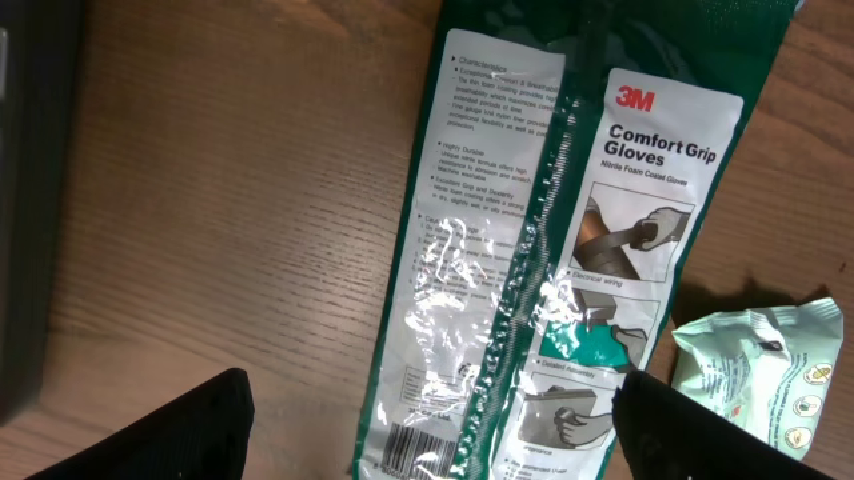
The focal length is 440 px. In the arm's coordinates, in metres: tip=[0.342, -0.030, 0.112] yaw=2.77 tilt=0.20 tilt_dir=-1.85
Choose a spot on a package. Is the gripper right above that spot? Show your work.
Package: at (591, 94)
Where the gripper would land: (433, 254)
Gap right in the picture ≈ 0.065 m
Gap up in the picture ≈ 0.071 m
Picture right, in the arm's axes = (cos(yaw), sin(yaw)) = (cos(2.77), sin(2.77)) = (-0.932, 0.363)
Picture up, in the arm's axes = (-sin(yaw), cos(yaw)) = (-0.363, -0.932)
Move = gap right · picture right + gap up · picture up = 0.065 · (-0.932, 0.363) + 0.071 · (-0.363, -0.932) = (-0.086, -0.043) m
Goal = tip + move = (0.342, -0.030) + (-0.086, -0.043) = (0.256, -0.073) m
Length of the move = √((-0.086)² + (-0.043)²) = 0.096 m
Lined up (within 0.02 m)? 0.096 ≥ 0.02, so no
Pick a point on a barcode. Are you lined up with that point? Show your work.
Barcode: at (416, 454)
Where the gripper would land: (433, 254)
Gap right in the picture ≈ -0.007 m
Gap up in the picture ≈ -0.110 m
Picture right, in the arm's axes = (cos(yaw), sin(yaw)) = (cos(2.77), sin(2.77)) = (-0.932, 0.363)
Picture up, in the arm's axes = (-sin(yaw), cos(yaw)) = (-0.363, -0.932)
Move = gap right · picture right + gap up · picture up = -0.007 · (-0.932, 0.363) + (-0.110) · (-0.363, -0.932) = (0.046, 0.100) m
Goal = tip + move = (0.342, -0.030) + (0.046, 0.100) = (0.388, 0.070) m
Length of the move = √(0.046² + 0.100²) = 0.110 m
Lined up (within 0.02 m)? 0.110 ≥ 0.02, so no
